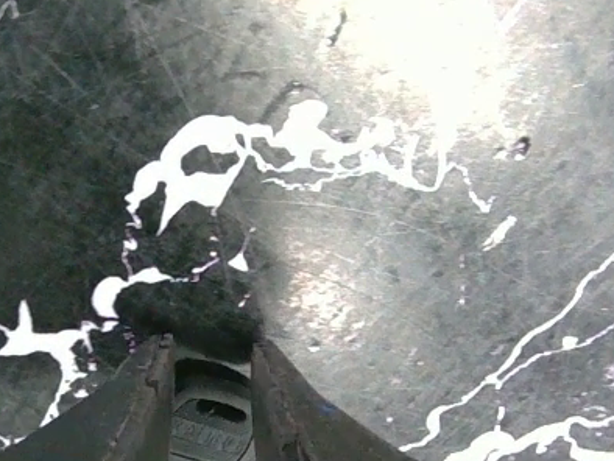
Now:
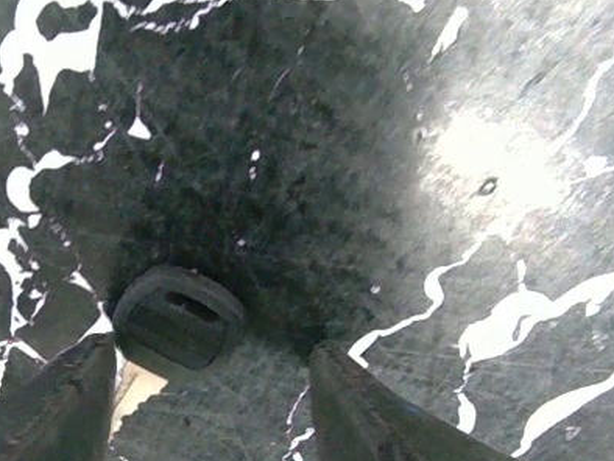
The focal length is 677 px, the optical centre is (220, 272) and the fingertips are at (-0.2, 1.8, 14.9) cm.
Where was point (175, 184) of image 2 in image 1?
[253, 312]
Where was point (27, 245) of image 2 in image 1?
[92, 347]
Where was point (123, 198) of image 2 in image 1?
[202, 318]
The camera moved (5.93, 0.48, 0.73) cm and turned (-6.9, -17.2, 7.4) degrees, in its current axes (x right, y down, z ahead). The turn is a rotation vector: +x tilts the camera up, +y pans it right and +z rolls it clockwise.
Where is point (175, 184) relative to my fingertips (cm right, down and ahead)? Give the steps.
In image 1: (253, 312)
Lens distortion: small
Without the rotation = (253, 312) rotated by (6.9, 17.2, -7.4) degrees = (466, 211)
Disparity in x = 466 - 175 = 291 px
Pixels from centre = 466 - 220 = 246 px
Depth = (focal length * move right - pixels from centre * move ahead) / disparity = (677 * 5.93 - 246 * 0.73) / 291 = (4014.61 - 179.58) / 291 = 3835.03 / 291 = 13.2 cm
Right of the camera = (x - centre x) * depth / focal length = (175 - 220) * 13.2 / 677 = -0.9 cm
Down from the camera = (y - centre y) * depth / focal length = (184 - 272) * 13.2 / 677 = -1.7 cm
From the fingertips = (right, down, depth) - fingertips = (-0.9, -1.7, 13.2) - (-0.2, 1.8, 14.9) = (-0.7, -3.5, -1.7) cm
Would the fingertips close on that exact spot? no
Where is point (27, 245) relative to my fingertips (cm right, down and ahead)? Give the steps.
In image 1: (92, 347)
Lens distortion: small
Without the rotation = (92, 347) rotated by (6.9, 17.2, -7.4) degrees = (302, 267)
Disparity in x = 302 - 27 = 275 px
Pixels from centre = 302 - 220 = 82 px
Depth = (focal length * move right - pixels from centre * move ahead) / disparity = (677 * 5.93 - 82 * 0.73) / 275 = (4014.61 - 59.86) / 275 = 3954.75 / 275 = 14.4 cm
Right of the camera = (x - centre x) * depth / focal length = (27 - 220) * 14.4 / 677 = -4.1 cm
Down from the camera = (y - centre y) * depth / focal length = (245 - 272) * 14.4 / 677 = -0.6 cm
From the fingertips = (right, down, depth) - fingertips = (-4.1, -0.6, 14.4) - (-0.2, 1.8, 14.9) = (-3.9, -2.4, -0.5) cm
Would the fingertips close on that exact spot? no
